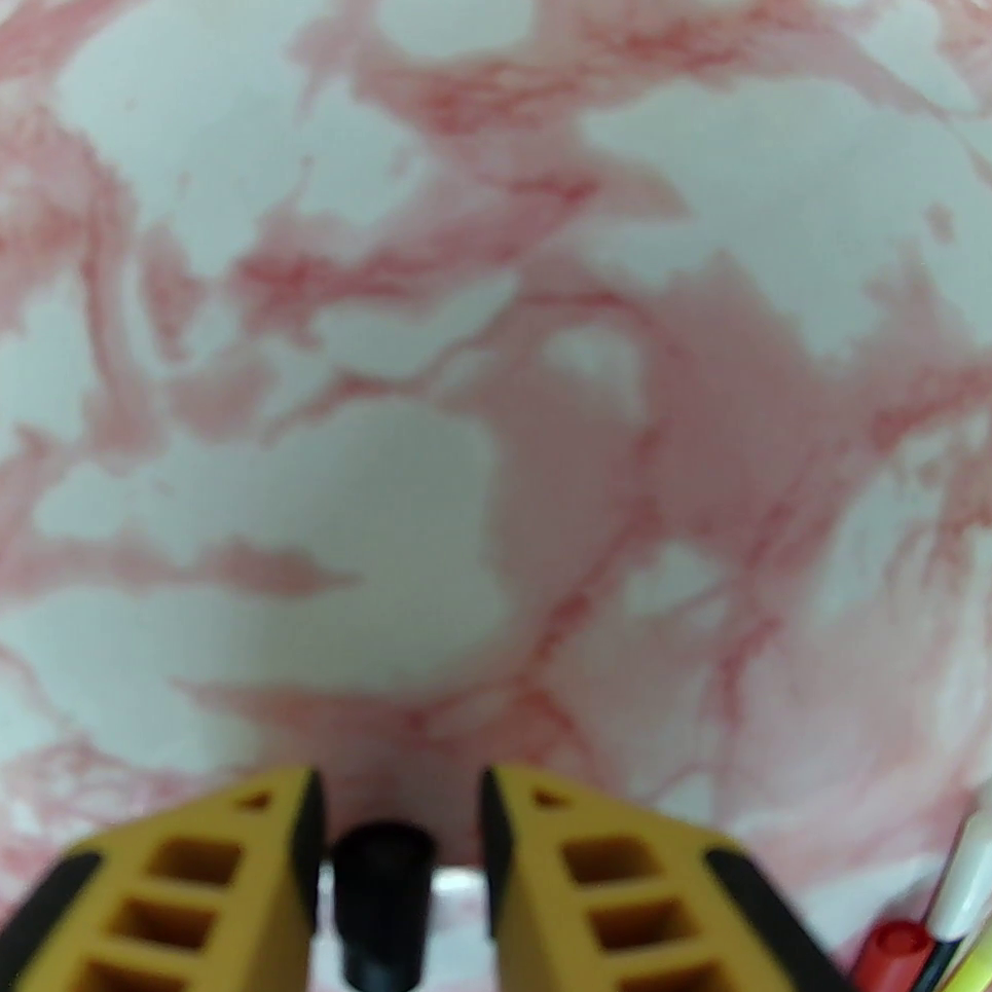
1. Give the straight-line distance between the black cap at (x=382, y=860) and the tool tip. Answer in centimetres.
1.2 centimetres
